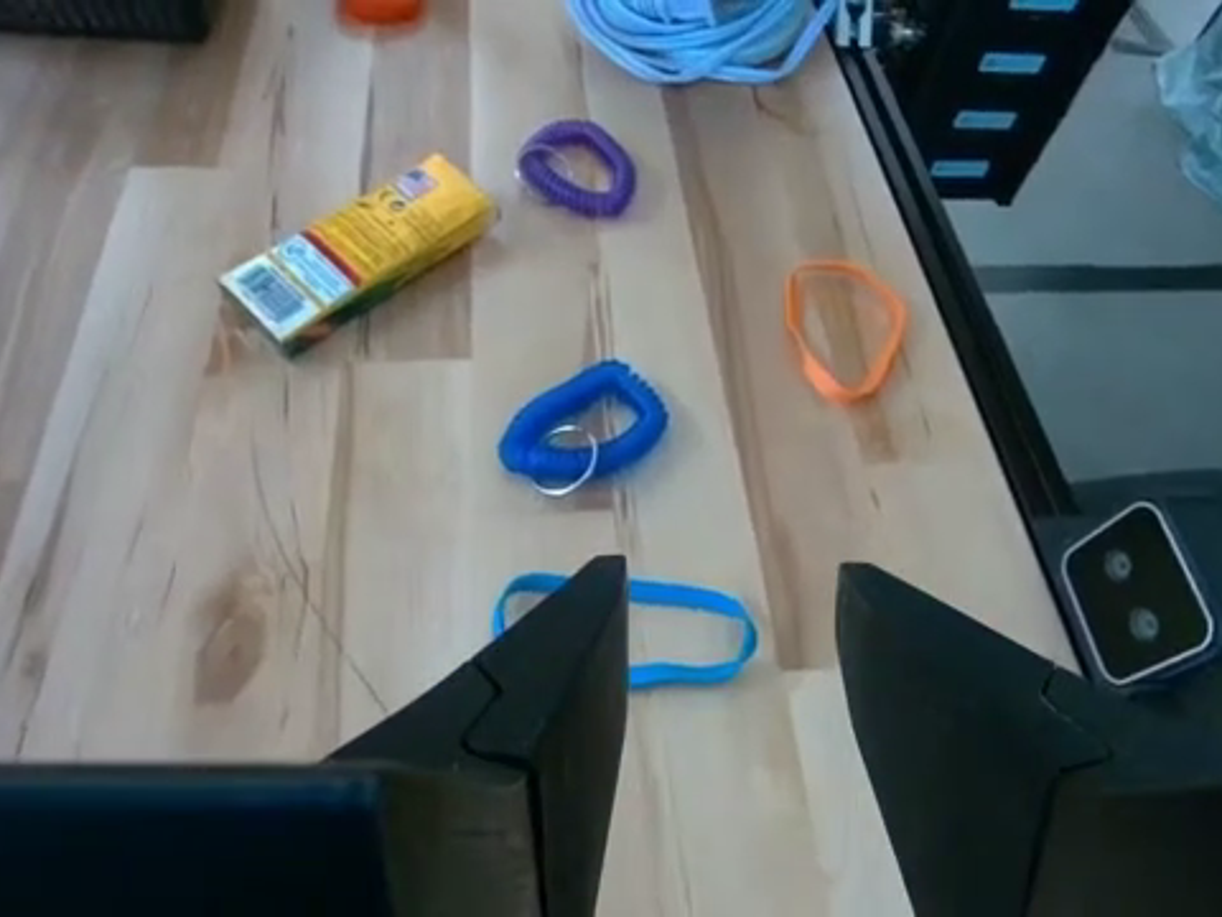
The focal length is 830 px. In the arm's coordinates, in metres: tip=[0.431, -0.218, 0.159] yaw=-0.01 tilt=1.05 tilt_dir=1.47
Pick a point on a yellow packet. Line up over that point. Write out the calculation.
Yellow packet: at (327, 276)
Spot straight below the gripper: (615, 870)
Error right in the image ≈ -0.112 m
Error up in the image ≈ 0.178 m
Image right, in the arm's axes = (cos(yaw), sin(yaw)) = (cos(-0.01), sin(-0.01)) = (1.000, -0.010)
Image up, in the arm's axes = (-sin(yaw), cos(yaw)) = (0.010, 1.000)
Move = error right * image right + error up * image up = -0.112 * (1.000, -0.010) + 0.178 * (0.010, 1.000) = (-0.110, 0.179) m
Target = tip + move = (0.431, -0.218) + (-0.110, 0.179) = (0.321, -0.039) m
Length of the move = sqrt((-0.110)^2 + 0.179^2) = 0.210 m
Lined up to begin with (within 0.02 m)? 0.210 >= 0.02, so no
